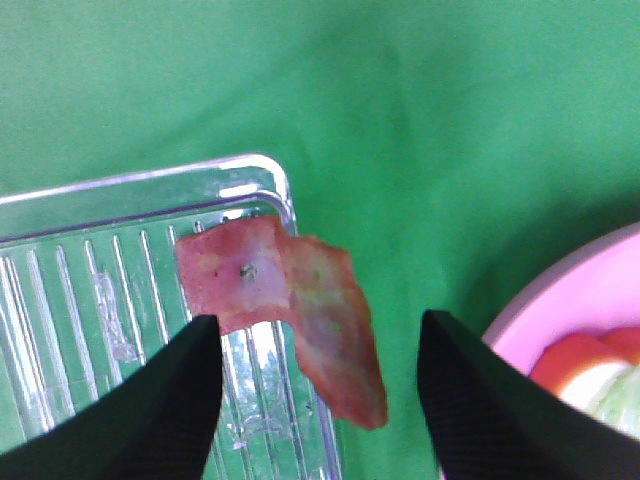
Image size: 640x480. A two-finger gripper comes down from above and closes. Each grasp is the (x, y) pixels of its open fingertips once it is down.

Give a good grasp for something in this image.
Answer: [[240, 294], [383, 228]]

